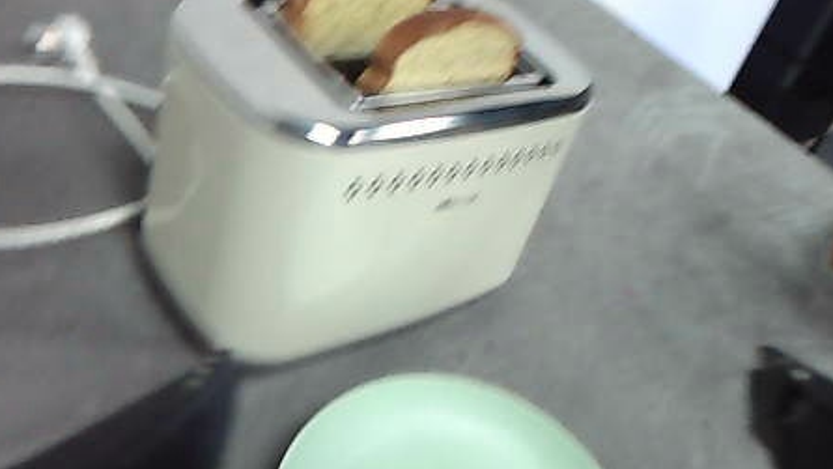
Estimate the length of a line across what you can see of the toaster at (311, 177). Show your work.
Real size: about 24.6 cm
Opposite edges: (151, 173), (551, 185)
Size in the image = sqrt((551 - 151)^2 + (185 - 173)^2) = 400 px
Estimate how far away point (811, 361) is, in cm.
70.6
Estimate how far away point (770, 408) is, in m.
0.126
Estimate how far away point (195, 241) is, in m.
0.477
